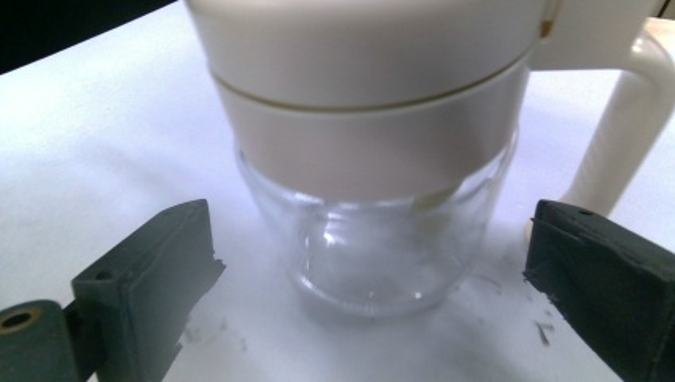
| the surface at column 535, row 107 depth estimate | 207 mm |
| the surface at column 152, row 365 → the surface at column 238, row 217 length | 120 mm |
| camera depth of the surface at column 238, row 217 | 175 mm |
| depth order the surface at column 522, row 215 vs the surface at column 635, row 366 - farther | the surface at column 522, row 215 |
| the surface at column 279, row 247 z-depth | 159 mm |
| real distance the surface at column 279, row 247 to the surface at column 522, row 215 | 111 mm |
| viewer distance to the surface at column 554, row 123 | 195 mm |
